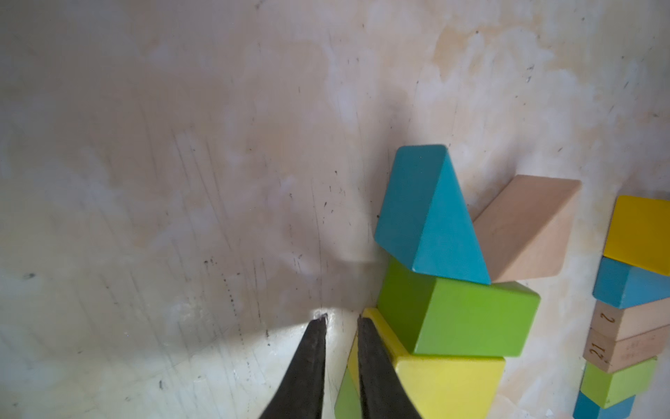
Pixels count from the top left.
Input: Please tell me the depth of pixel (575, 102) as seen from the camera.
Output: Maybe 13.0 centimetres.
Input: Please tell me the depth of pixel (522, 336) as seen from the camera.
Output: Maybe 10.2 centimetres.
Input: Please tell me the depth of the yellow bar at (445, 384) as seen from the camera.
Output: Maybe 9.3 centimetres.
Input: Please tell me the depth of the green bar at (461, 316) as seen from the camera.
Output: Maybe 8.9 centimetres.
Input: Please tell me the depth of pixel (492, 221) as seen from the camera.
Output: Maybe 11.2 centimetres.
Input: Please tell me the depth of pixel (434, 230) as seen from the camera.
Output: Maybe 7.9 centimetres.
